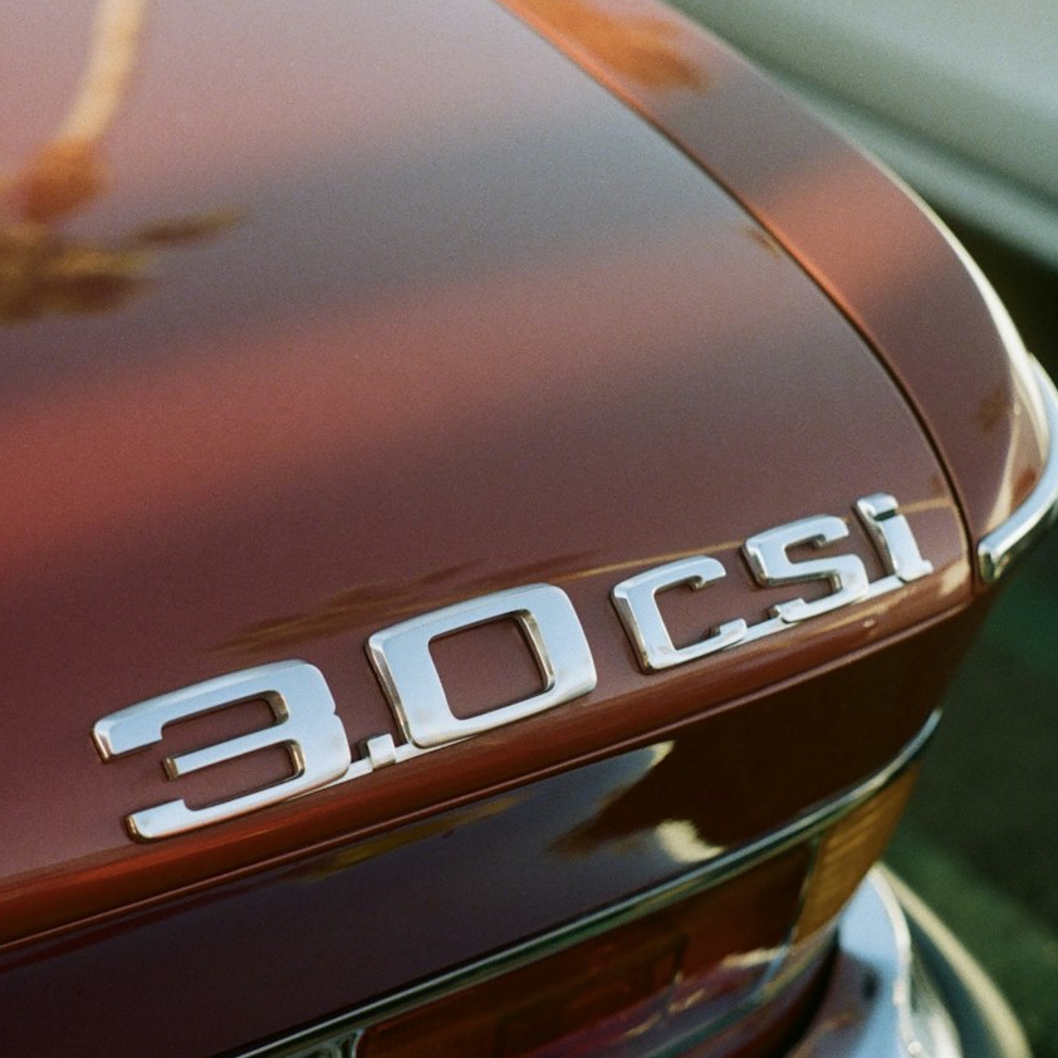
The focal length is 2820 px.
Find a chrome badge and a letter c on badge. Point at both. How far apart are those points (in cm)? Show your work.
Chrome badge: at (542, 641), depth ≈ 65.6 cm
Letter c on badge: at (651, 620), depth ≈ 66.9 cm
Difference in the image plane ≈ 2.7 cm
Depth difference = 66.9 - 65.6 = 1.3 cm
Total distance = √(difference in the image plane² + depth difference²) = √(2.7² + 1.3²) = 3.0 cm
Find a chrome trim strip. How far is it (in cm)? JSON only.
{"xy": [411, 999], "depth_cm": 68.6}
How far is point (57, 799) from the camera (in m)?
0.61
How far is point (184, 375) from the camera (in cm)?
67.4
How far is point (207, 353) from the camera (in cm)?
68.1
